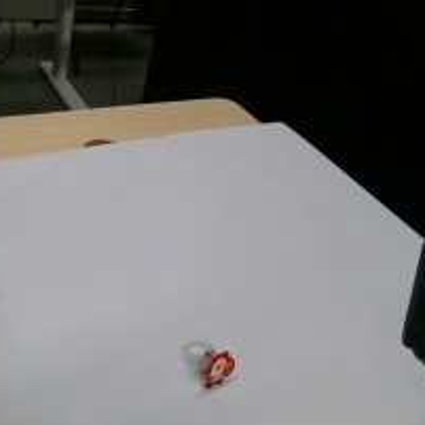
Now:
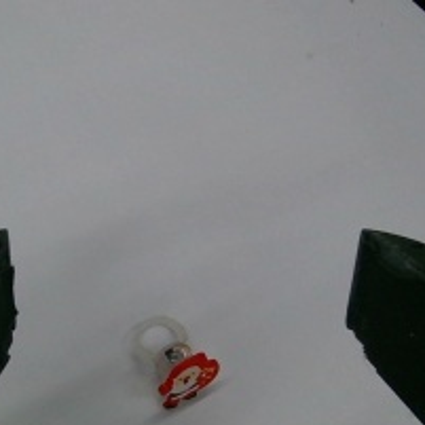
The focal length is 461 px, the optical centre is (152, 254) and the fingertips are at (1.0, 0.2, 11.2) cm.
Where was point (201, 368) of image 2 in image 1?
[226, 361]
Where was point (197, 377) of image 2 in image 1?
[224, 367]
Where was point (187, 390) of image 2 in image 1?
[218, 375]
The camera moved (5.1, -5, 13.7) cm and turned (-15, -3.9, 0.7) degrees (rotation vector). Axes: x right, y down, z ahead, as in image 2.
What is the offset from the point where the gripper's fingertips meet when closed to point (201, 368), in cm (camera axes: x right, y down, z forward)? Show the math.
Same point in image 1: (226, 361)
Lens distortion: small
With the camera's turn undone = (226, 361) rotated by (15, 3.9, -0.7) degrees = (257, 238)
Parallax in y = 238 − 368 = -130 px
Pixels from centre = 238 − 254 = -16 px
Depth = (focal length × move down − pixels from centre × move ahead) / parallax = (461 × (-5) − (-16) × 13.7) / (-130) = (-2305 − (-219.2)) / (-130) = -2085.8 / (-130) = 16.0 cm
Right of the camera = (x − centre x) × depth / focal length = (201 − 152) × 16.0 / 461 = 1.7 cm
Down from the camera = (y − centre y) × depth / focal length = (368 − 254) × 16.0 / 461 = 4.0 cm
Offset = (right, down, depth) − fingertips = (1.7, 4.0, 16.0) − (1.0, 0.2, 11.2) = (0.7, 3.8, 4.8) cm
Between the fingers? no
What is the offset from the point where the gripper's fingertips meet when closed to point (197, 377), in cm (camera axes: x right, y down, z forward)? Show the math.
Same point in image 1: (224, 367)
Lens distortion: small
With the camera's turn undone = (224, 367) rotated by (15, 3.9, -0.7) degrees = (255, 244)
Parallax in y = 244 − 377 = -133 px
Pixels from centre = 244 − 254 = -10 px
Depth = (focal length × move down − pixels from centre × move ahead) / parallax = (461 × (-5) − (-10) × 13.7) / (-133) = (-2305 − (-137)) / (-133) = -2168 / (-133) = 16.3 cm
Right of the camera = (x − centre x) × depth / focal length = (197 − 152) × 16.3 / 461 = 1.6 cm
Down from the camera = (y − centre y) × depth / focal length = (377 − 254) × 16.3 / 461 = 4.3 cm
Offset = (right, down, depth) − fingertips = (1.6, 4.3, 16.3) − (1.0, 0.2, 11.2) = (0.6, 4.1, 5.1) cm
Between the fingers? no
